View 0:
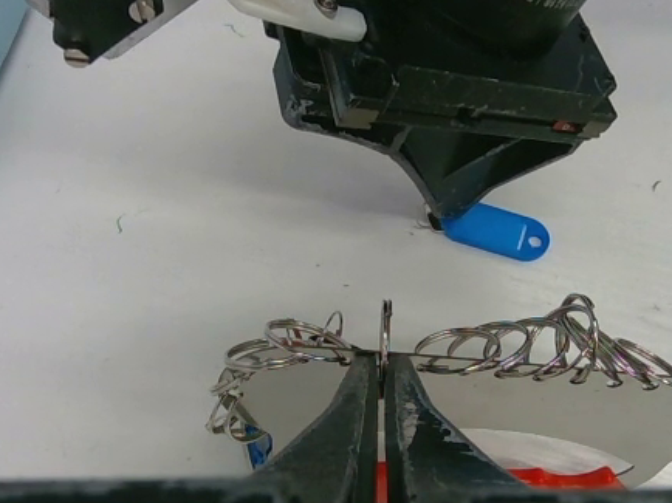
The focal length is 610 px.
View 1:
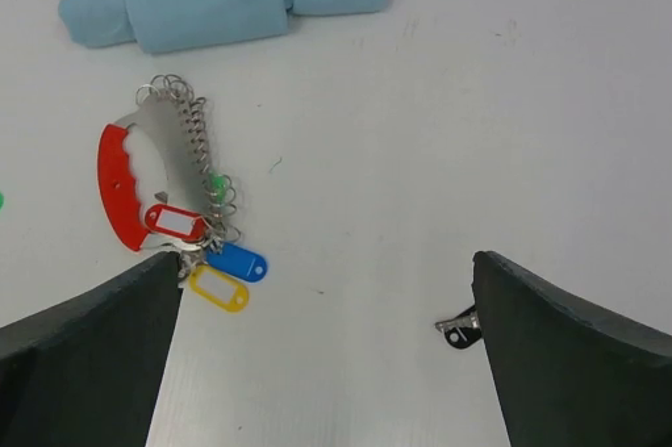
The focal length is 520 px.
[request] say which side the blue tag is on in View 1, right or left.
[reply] Left.
